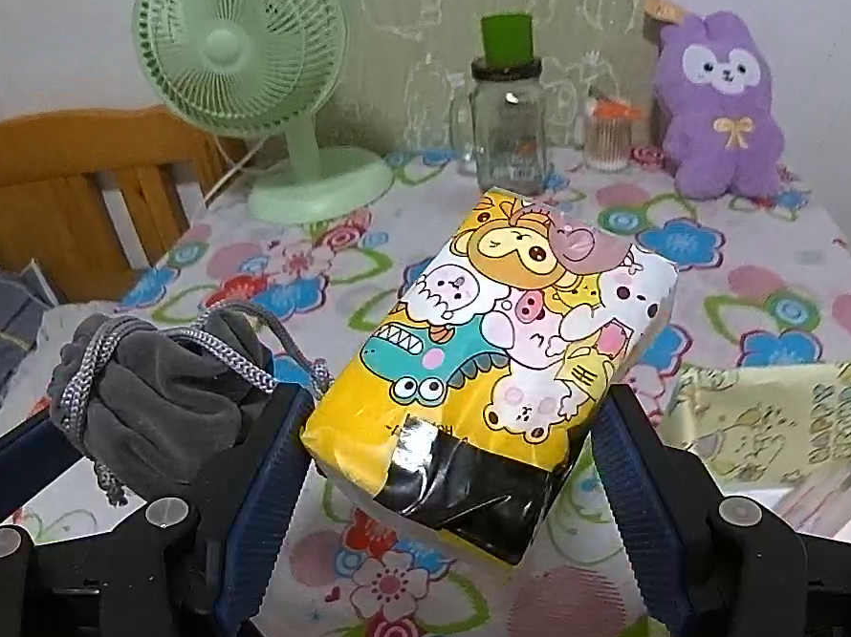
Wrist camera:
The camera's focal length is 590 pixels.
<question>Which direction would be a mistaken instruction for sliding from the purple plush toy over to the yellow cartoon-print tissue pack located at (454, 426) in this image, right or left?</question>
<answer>right</answer>
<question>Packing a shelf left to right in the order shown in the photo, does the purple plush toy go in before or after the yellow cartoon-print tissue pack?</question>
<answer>after</answer>
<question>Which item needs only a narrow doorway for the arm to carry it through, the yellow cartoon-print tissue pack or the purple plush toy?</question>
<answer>the yellow cartoon-print tissue pack</answer>
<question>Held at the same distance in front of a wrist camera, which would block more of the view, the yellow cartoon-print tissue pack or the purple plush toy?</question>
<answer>the purple plush toy</answer>
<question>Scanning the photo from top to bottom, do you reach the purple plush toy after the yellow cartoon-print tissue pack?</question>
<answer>no</answer>
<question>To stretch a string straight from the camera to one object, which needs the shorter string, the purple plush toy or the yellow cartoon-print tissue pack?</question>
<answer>the yellow cartoon-print tissue pack</answer>
